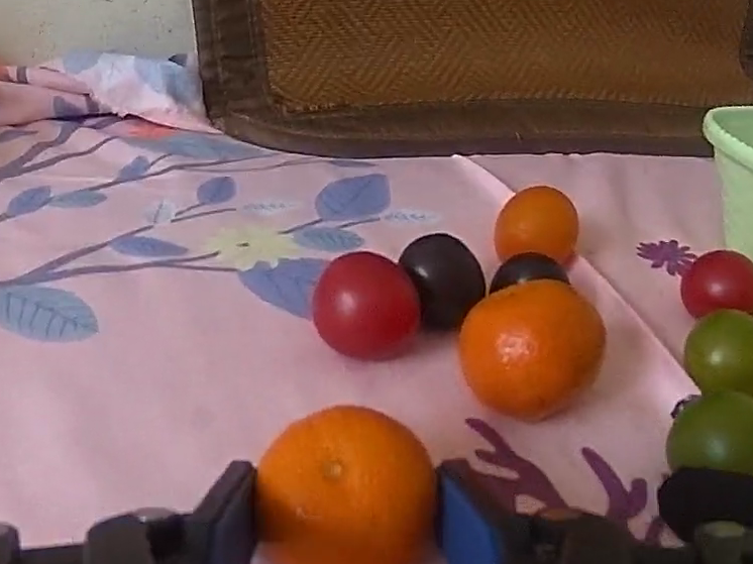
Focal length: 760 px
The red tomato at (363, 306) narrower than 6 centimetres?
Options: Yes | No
Yes
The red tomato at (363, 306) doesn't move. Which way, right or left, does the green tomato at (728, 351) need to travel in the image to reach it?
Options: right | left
left
